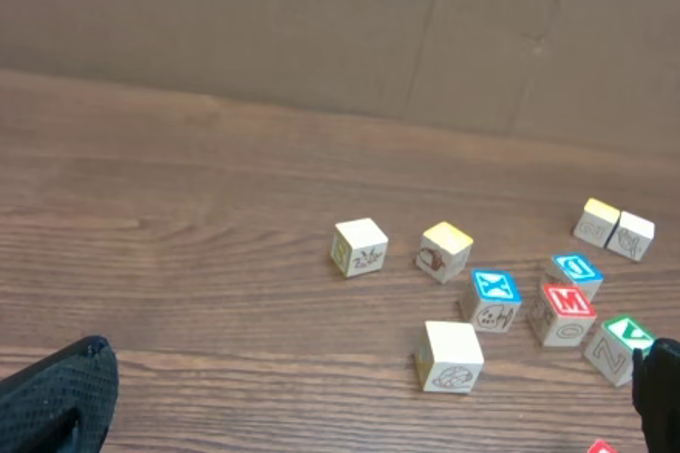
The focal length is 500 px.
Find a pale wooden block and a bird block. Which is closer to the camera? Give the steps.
Pale wooden block: pixel (448, 356), depth ≈ 28.7 cm
Bird block: pixel (492, 297), depth ≈ 33.7 cm
Compare the depths: 28.7 < 33.7
Closer to the camera: pale wooden block
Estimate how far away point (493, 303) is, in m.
0.336
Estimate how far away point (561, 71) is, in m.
0.634
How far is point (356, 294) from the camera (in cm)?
35.7
